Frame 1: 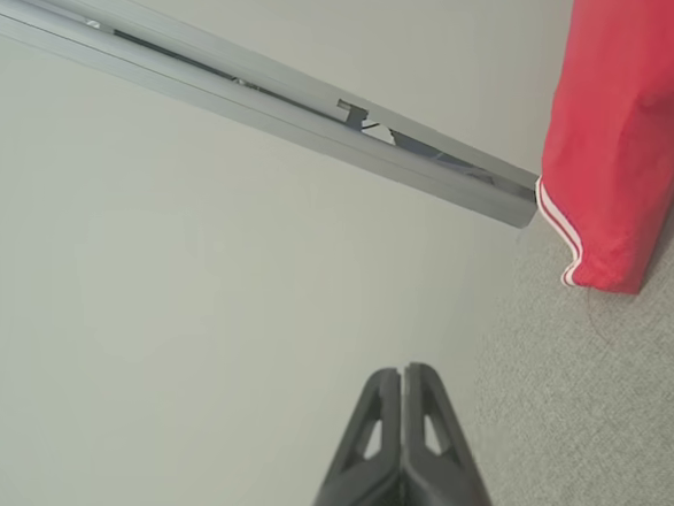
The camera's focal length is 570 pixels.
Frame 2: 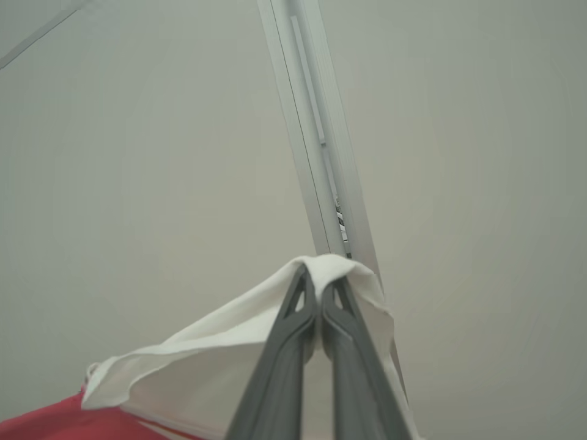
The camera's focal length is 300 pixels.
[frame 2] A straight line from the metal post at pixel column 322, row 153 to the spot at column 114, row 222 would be 0.382 m long.
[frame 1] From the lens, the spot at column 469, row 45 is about 0.617 m away.
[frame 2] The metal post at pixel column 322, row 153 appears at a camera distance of 0.389 m.
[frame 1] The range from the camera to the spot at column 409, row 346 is 0.762 m.
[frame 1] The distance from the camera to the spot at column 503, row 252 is 0.703 m.
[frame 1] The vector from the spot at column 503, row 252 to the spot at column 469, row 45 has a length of 0.242 m.
